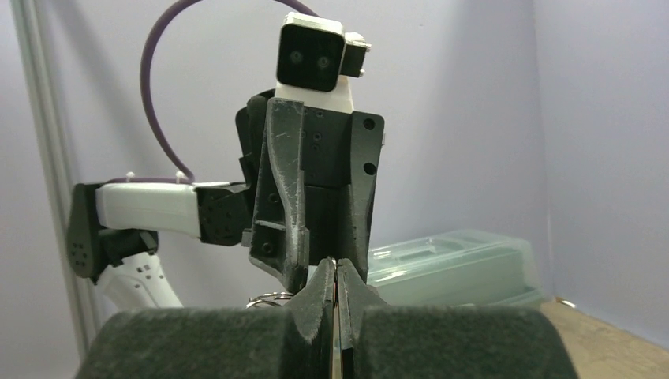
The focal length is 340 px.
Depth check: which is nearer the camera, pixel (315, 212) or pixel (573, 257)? pixel (315, 212)
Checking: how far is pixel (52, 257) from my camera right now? 736 millimeters
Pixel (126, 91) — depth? 653 millimeters
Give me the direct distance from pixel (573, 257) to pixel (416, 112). 508 millimeters
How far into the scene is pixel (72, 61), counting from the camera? 632 millimeters
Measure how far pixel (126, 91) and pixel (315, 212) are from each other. 629 millimeters
